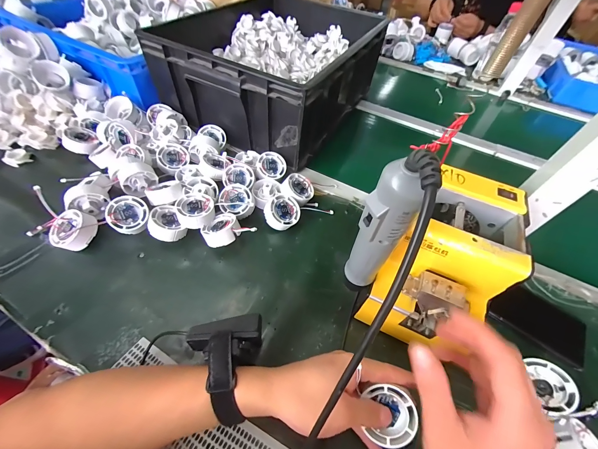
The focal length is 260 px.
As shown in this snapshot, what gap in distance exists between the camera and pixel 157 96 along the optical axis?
54.1 cm

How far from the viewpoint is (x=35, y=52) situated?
0.531 m

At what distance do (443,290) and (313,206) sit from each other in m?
0.251

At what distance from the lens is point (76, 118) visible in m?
0.520

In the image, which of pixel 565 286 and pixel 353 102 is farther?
pixel 353 102

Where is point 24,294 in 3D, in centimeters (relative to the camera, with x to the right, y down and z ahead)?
(-37.4, 9.4, 35.6)

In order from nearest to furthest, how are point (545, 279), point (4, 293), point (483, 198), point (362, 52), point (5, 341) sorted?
point (483, 198) → point (4, 293) → point (545, 279) → point (362, 52) → point (5, 341)

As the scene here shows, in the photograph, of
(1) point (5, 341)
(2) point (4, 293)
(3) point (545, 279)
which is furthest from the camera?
(1) point (5, 341)

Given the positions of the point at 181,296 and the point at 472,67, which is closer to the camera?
the point at 181,296

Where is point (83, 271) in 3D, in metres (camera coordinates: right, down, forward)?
(-0.306, 0.066, 0.372)

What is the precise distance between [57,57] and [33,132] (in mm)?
162

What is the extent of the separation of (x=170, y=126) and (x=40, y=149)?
0.847ft

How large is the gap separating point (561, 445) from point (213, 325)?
36.5 cm

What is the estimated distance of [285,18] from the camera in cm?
71.4

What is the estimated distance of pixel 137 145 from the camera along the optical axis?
1.542ft

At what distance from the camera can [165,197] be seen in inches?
16.54

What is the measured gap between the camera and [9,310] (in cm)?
32.6

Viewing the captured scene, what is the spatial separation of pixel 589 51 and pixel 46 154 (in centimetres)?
168.5

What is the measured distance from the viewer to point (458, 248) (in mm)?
256

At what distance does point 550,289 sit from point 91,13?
1.080 metres

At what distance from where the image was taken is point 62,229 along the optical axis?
371mm

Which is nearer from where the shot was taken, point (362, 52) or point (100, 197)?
point (100, 197)

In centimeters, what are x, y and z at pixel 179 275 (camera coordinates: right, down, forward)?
(-16.9, 7.2, 37.0)
